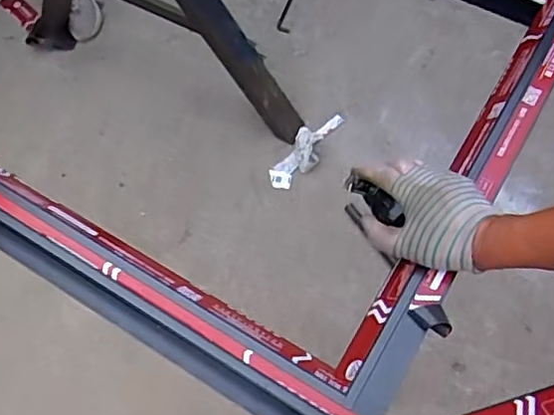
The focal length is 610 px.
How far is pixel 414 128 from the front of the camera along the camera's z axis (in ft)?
5.67

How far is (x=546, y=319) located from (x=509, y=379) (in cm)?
18.2

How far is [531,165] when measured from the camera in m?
1.65

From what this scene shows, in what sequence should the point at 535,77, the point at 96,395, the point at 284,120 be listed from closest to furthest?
the point at 535,77
the point at 96,395
the point at 284,120

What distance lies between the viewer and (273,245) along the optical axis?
1.66 metres

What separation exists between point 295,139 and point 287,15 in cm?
47.9

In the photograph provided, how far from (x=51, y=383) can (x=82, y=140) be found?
2.183ft

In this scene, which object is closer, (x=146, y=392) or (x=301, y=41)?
(x=146, y=392)

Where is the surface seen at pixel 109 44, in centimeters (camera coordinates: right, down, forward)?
(-51.9, -50.7, 189.1)

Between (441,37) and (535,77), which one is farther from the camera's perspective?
(441,37)

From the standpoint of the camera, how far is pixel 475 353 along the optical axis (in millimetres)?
1447

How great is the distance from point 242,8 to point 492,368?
126.9 cm

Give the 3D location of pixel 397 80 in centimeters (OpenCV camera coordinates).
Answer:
(35.8, -37.9, 181.1)

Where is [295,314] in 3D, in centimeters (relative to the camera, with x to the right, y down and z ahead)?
(5.2, 29.8, 168.3)

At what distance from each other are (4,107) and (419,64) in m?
1.20

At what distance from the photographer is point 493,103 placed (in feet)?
2.43

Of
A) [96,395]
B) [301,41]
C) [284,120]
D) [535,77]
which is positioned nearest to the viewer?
[535,77]

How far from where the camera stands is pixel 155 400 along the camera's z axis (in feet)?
4.80

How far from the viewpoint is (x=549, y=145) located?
1.66m

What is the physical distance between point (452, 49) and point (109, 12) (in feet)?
3.50

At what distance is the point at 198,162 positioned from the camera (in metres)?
1.71

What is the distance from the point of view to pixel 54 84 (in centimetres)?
178.0

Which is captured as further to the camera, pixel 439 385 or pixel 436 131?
pixel 436 131
